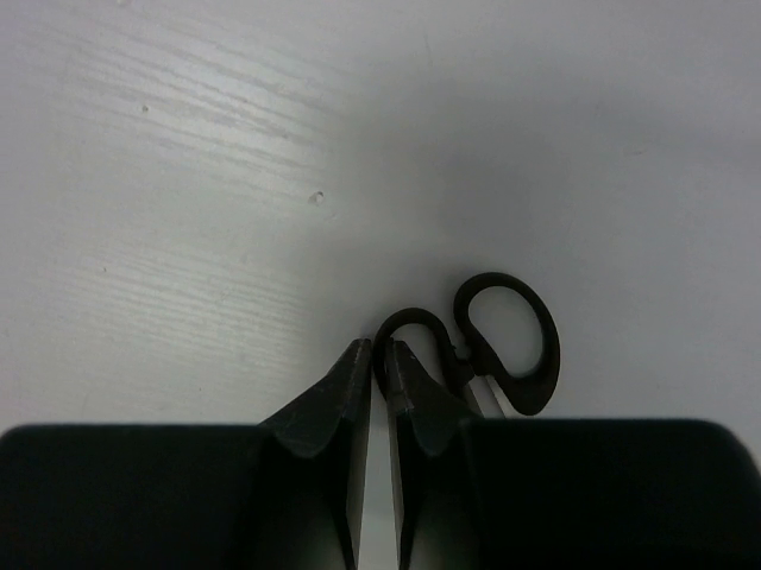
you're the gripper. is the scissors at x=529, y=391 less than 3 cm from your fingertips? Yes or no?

No

